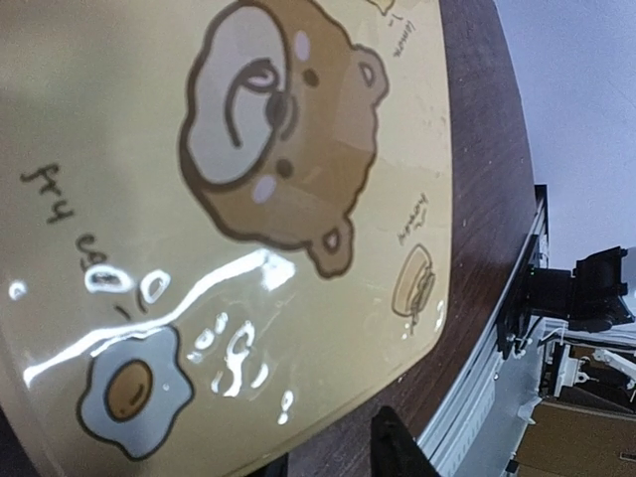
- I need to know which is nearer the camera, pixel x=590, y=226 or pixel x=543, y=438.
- pixel x=590, y=226
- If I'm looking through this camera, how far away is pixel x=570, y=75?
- ~352 millimeters
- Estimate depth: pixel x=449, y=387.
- ~246 millimeters
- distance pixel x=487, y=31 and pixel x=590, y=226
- ~396 millimeters
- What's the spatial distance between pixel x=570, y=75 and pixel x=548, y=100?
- ~56 millimeters
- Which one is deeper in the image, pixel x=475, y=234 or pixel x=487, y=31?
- pixel x=487, y=31
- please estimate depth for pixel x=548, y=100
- ~394 millimeters
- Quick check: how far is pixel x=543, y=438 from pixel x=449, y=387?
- ~2799 millimeters
